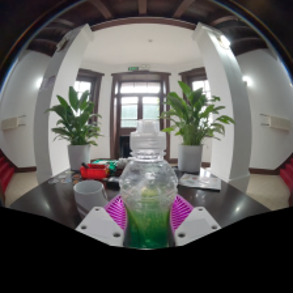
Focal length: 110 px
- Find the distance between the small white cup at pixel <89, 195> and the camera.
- 21 cm
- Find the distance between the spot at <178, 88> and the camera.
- 330 cm
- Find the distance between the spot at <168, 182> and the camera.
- 10 cm
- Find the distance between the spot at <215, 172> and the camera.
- 131 cm
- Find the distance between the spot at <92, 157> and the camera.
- 358 cm
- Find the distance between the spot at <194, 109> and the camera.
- 67 cm
